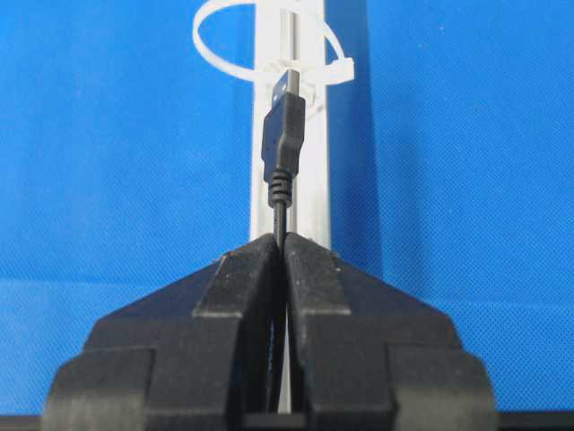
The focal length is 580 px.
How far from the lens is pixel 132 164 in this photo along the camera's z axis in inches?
10.00

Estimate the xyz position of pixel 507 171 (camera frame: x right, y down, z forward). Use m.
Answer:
(0.095, -0.022, 0.248)

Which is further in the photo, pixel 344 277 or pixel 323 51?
pixel 323 51

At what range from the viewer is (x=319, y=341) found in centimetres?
7.6

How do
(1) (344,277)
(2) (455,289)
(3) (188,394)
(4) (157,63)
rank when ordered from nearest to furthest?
(3) (188,394) < (1) (344,277) < (2) (455,289) < (4) (157,63)

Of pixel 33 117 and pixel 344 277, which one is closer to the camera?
pixel 344 277

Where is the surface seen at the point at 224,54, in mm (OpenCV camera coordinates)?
(-28, -80, 275)

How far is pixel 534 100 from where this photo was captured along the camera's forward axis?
26.0 cm

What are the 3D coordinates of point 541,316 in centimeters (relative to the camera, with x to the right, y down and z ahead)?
(9.9, 3.5, 22.3)

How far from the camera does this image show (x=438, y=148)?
0.253 m

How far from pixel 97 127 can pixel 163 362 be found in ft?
0.694

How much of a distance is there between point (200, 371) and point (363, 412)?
0.064 ft

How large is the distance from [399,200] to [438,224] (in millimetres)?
19

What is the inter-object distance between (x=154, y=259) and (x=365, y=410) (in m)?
0.183

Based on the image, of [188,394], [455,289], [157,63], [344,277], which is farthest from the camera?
[157,63]

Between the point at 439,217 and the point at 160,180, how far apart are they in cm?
11.9

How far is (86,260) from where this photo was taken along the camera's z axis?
23.8 cm

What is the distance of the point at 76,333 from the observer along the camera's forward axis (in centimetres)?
22.6

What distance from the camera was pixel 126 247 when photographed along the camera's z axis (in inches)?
9.44

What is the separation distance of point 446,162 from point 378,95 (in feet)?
0.144

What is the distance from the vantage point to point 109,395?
6.5 cm

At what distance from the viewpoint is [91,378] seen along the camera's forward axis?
6.7cm
